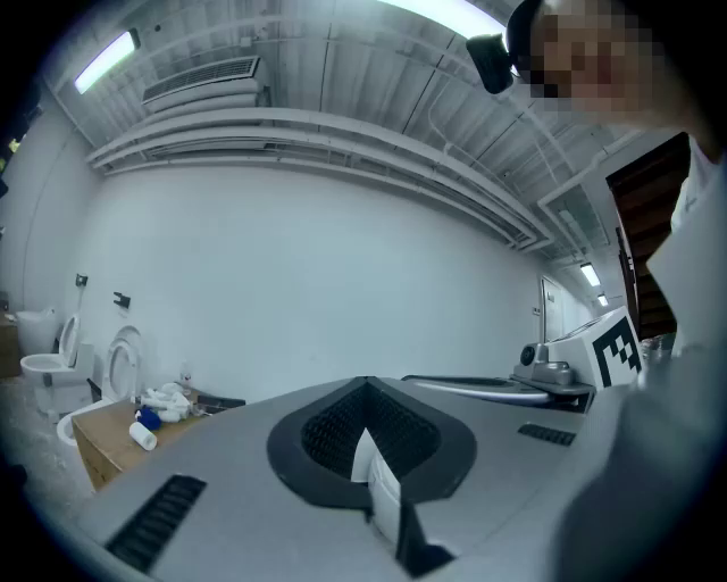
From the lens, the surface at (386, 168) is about 55 in away.
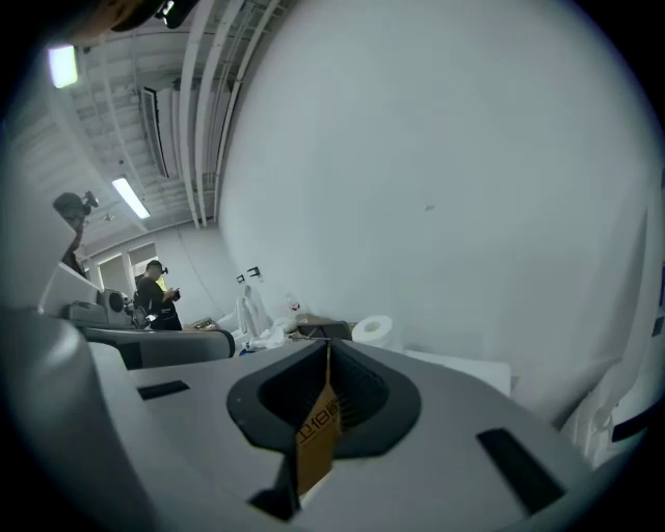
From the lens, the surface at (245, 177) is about 48 in away.
